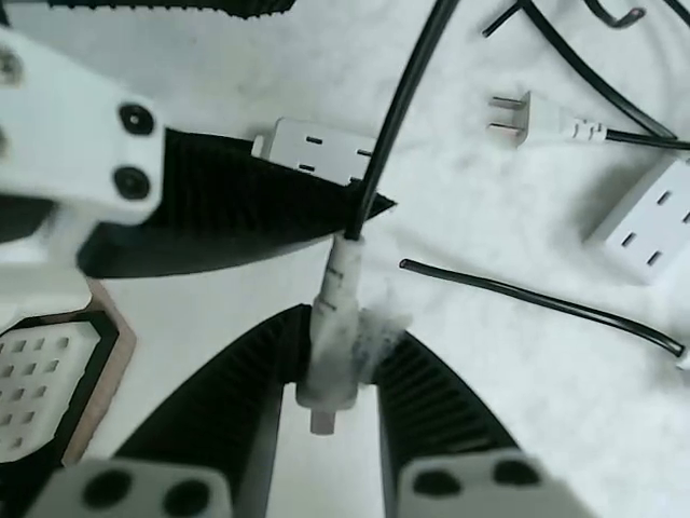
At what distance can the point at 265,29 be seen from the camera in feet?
0.733

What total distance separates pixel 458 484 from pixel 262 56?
20.3 cm

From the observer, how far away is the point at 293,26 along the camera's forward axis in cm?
22.4

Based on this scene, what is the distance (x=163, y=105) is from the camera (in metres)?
0.219

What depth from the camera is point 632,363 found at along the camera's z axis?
21.0cm

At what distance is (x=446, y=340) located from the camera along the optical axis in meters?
0.210

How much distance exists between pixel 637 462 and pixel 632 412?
0.021 metres

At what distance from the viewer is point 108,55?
0.725ft

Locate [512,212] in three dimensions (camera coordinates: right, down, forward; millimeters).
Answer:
(70, -21, 216)

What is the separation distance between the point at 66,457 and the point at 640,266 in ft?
0.799

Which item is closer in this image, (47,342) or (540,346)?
(47,342)

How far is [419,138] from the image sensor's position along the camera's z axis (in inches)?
8.63

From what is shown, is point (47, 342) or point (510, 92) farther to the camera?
point (510, 92)

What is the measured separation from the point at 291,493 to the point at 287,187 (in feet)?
0.493

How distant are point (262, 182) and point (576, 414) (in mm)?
176

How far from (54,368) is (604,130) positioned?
249mm

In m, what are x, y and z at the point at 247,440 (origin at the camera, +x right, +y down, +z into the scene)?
(-0.019, 0.032, 0.087)

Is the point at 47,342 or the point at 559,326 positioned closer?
the point at 47,342

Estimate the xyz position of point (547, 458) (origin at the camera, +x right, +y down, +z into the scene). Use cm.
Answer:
(8.1, 8.4, 20.6)

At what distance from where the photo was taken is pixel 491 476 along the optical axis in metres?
0.076

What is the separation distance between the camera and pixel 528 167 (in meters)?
0.218
